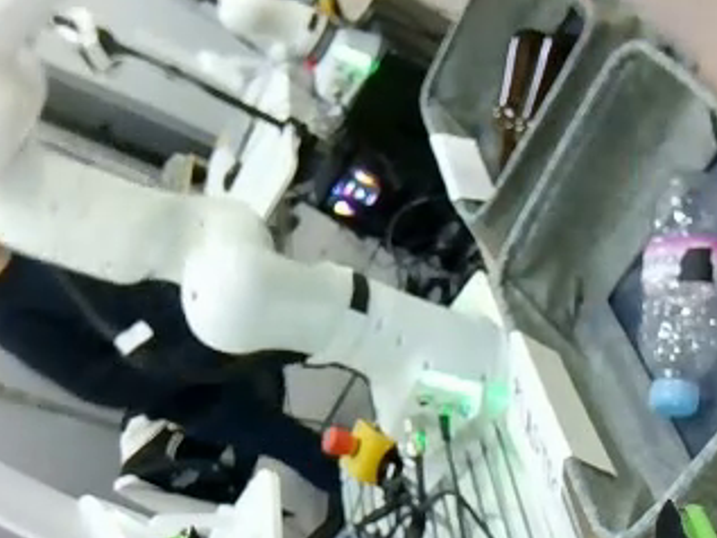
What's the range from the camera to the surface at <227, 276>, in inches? Close to 36.4 inches.
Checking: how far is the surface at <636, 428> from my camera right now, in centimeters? It's roughly 54.0 centimeters from the lens.
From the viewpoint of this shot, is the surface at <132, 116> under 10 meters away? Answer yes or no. Yes
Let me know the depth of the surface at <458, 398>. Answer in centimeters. Its depth is about 98.9 centimeters.
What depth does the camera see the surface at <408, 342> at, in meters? I'd estimate 0.990 meters.
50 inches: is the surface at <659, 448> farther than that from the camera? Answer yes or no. No
